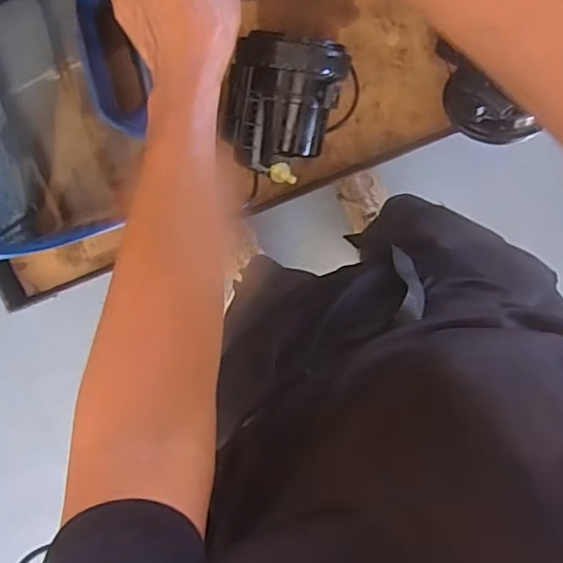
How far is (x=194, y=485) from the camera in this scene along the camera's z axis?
303mm

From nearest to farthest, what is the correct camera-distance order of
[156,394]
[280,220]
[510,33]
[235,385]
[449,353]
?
[510,33] → [156,394] → [449,353] → [235,385] → [280,220]

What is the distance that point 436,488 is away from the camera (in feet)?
0.949

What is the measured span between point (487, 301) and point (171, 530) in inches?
11.84

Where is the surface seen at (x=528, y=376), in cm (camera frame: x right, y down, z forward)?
(15.0, 5.8, 35.7)

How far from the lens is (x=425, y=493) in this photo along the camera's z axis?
0.289 meters

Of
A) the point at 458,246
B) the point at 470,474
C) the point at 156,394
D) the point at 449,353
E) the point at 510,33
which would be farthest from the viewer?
the point at 458,246

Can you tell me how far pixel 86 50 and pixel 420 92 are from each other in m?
0.318

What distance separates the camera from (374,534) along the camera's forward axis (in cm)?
27.5

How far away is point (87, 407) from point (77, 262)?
0.281 m

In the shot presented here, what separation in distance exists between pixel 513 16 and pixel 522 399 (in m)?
0.206

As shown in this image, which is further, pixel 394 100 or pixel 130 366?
pixel 394 100

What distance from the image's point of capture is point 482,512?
0.875ft

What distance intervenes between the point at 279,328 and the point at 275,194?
151mm

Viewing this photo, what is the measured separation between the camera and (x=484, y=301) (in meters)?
0.455

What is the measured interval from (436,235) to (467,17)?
13.31 inches

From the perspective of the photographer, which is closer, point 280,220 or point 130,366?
point 130,366

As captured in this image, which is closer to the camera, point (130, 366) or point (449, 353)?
point (130, 366)

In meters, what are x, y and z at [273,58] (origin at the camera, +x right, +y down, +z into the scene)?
(-0.007, -0.186, 0.453)

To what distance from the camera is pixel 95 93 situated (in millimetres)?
430

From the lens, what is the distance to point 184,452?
1.025ft

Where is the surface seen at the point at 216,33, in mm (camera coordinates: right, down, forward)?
(-46, -175, 380)

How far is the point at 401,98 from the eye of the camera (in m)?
0.554
